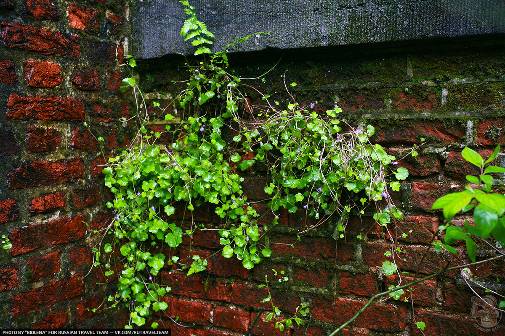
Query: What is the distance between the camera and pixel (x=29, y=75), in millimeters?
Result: I'd say 831 mm.
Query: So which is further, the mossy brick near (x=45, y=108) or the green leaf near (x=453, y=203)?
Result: The more distant is the mossy brick.
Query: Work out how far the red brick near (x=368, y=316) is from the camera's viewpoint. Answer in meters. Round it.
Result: About 0.88 m.
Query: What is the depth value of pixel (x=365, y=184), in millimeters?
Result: 830 mm, roughly.
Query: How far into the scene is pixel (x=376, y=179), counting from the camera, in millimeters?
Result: It's about 832 mm away.
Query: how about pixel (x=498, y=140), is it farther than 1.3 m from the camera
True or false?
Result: false
